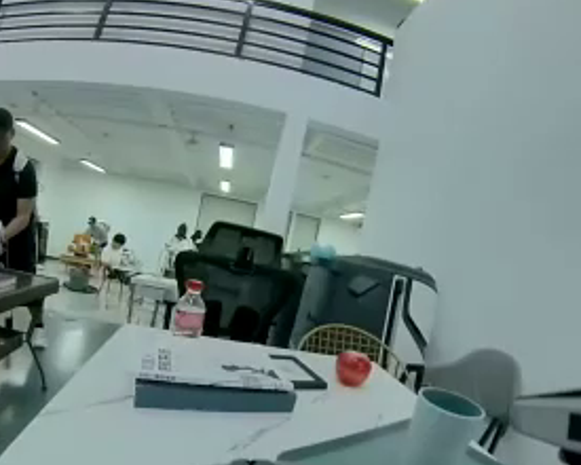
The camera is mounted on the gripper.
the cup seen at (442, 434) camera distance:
28.6 centimetres
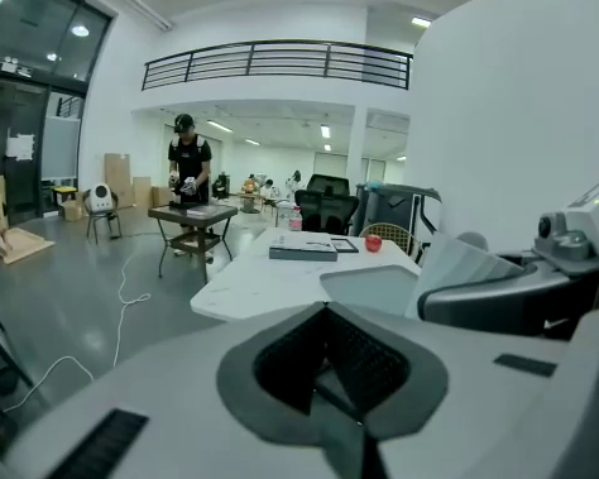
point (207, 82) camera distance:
289.0 centimetres
